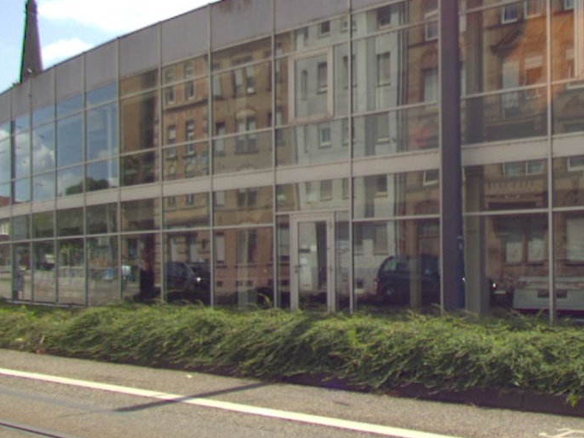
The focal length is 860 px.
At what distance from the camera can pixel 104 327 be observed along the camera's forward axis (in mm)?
13872

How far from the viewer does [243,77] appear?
67.7 feet

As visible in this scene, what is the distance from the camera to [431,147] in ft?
50.3

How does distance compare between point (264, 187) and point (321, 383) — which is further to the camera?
point (264, 187)

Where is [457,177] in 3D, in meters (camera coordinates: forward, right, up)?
(14.28, 2.81, 0.67)

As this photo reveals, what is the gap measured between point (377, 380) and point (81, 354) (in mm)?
6091

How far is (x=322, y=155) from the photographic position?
17185mm

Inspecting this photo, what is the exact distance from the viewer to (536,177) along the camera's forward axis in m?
14.9

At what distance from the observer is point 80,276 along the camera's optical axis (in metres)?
26.9

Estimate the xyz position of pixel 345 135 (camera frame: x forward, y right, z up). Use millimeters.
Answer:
(16677, 1065, 1580)

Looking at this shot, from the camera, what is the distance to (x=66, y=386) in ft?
34.0

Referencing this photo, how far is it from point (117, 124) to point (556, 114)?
1541 cm

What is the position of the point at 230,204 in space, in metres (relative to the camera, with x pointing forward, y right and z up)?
(20.96, -1.46, 0.34)

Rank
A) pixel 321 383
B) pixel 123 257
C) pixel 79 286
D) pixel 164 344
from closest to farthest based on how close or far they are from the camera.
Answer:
pixel 321 383 < pixel 164 344 < pixel 123 257 < pixel 79 286

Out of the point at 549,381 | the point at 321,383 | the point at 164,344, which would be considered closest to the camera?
the point at 549,381

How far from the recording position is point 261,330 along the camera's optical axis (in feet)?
37.0

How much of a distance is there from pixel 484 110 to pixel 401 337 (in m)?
6.06

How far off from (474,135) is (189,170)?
8.94 metres

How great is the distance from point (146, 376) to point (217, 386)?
1.52 metres

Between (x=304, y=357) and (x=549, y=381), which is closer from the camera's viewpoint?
(x=549, y=381)

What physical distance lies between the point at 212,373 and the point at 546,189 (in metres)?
6.88

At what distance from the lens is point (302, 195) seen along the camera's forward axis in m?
19.1

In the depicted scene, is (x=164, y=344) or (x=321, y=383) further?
(x=164, y=344)
